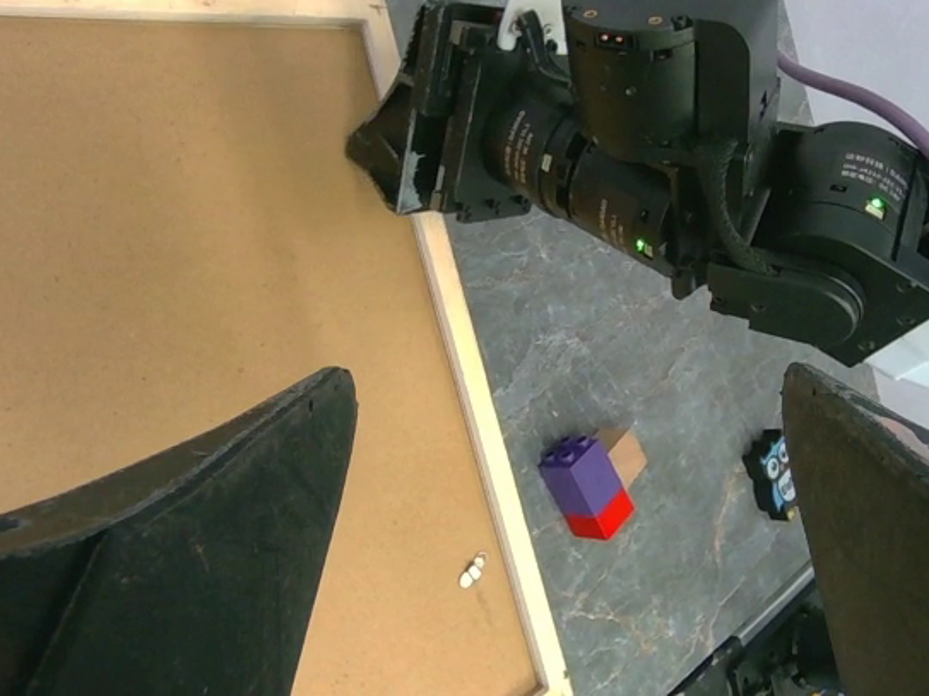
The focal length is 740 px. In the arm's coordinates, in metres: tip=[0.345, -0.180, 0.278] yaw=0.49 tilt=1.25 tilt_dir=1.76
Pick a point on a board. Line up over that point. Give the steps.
Board: at (127, 252)
Where the gripper would land: (191, 435)
Gap right in the image ~ -0.037 m
Gap up in the image ~ 0.079 m
Image right, in the arm's axes = (cos(yaw), sin(yaw)) = (cos(0.49), sin(0.49)) = (0.882, 0.471)
Image up, in the arm's axes = (-sin(yaw), cos(yaw)) = (-0.471, 0.882)
Move = gap right * image right + gap up * image up = -0.037 * (0.882, 0.471) + 0.079 * (-0.471, 0.882) = (-0.070, 0.052) m
Target = tip + move = (0.345, -0.180) + (-0.070, 0.052) = (0.275, -0.128) m
Distance to move = sqrt((-0.070)**2 + 0.052**2) = 0.087 m
Lined up before the move (within 0.02 m)? 0.087 >= 0.02, so no
